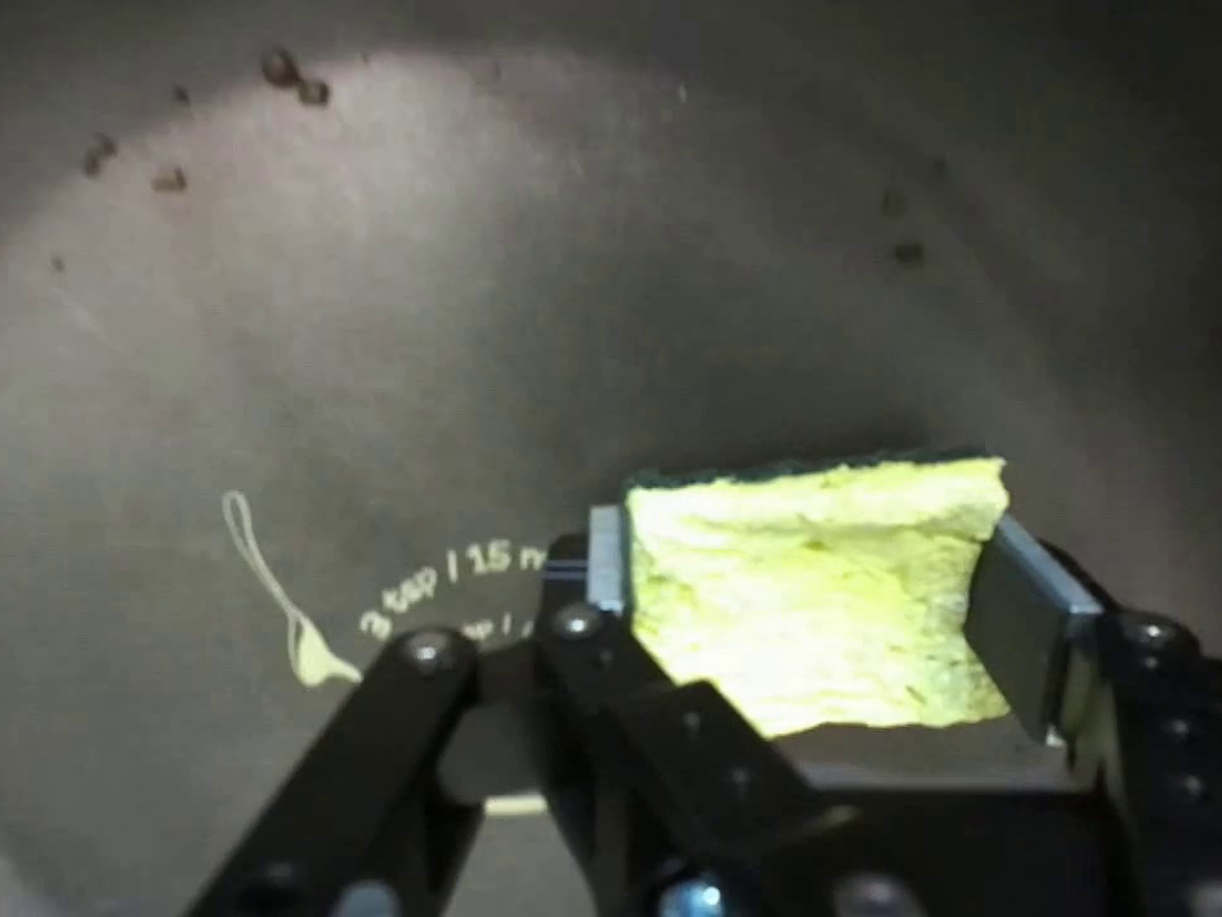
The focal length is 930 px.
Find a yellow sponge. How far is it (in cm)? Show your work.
Location: (810, 624)
Endpoints: (815, 468), (831, 725)
Apparent size = sqrt((831 - 815)^2 + (725 - 468)^2) = 257 px
Real size ≈ 4.5 cm
Distance = focal length * real size / apparent size = 930 * 4.5 / 257 = 16.3 cm
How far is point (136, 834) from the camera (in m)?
0.192
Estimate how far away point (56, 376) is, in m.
0.160
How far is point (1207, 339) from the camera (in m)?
0.162
